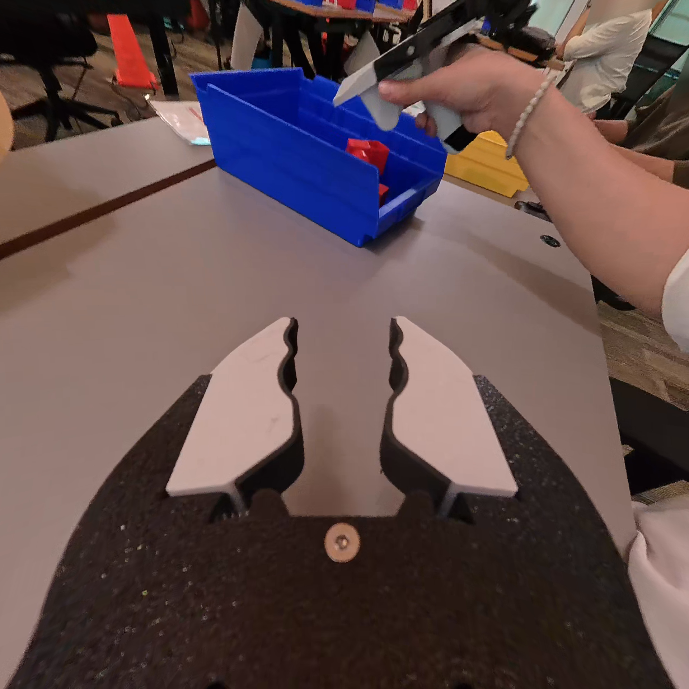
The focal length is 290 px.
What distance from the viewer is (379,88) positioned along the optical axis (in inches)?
11.28

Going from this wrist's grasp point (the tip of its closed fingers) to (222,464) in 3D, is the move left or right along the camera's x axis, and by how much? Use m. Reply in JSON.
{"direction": "left", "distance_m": 0.027}

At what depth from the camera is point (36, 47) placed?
4.297 ft

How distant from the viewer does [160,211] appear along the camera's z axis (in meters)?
0.347

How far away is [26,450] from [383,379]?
251 mm

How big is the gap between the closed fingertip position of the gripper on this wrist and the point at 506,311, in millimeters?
294

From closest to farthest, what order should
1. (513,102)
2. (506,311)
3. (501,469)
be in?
(501,469) < (513,102) < (506,311)

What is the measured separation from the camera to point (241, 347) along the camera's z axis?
4.07 inches

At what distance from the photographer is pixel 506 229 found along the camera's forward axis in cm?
49.0

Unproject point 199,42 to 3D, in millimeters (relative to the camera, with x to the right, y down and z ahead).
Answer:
(-1841, -3835, 3675)

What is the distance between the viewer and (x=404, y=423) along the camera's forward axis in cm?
7.5

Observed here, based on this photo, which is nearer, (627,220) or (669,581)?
(669,581)

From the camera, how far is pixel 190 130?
1.584 ft

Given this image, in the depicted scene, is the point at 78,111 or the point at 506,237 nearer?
the point at 506,237

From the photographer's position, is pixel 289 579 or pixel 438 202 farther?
pixel 438 202

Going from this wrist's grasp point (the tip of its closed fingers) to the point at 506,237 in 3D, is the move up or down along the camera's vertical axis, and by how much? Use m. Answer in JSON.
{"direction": "up", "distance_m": 0.165}

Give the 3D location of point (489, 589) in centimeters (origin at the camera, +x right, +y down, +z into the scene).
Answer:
(2.2, 3.7, 4.4)

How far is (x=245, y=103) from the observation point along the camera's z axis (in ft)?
1.080

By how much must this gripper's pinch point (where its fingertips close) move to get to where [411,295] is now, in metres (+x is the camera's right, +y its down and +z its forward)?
(0.079, -0.046, 0.198)

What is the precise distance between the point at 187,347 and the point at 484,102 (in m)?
0.357

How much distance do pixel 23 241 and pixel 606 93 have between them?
3323 millimetres

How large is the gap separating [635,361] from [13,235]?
2271 mm

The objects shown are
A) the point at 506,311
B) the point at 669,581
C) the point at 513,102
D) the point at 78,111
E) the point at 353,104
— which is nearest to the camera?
the point at 669,581

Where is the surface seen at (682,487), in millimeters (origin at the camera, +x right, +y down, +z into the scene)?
(1038, 439, 889)

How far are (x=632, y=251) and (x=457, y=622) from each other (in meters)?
0.368

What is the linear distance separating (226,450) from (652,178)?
403 mm

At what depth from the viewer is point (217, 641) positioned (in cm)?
3.9
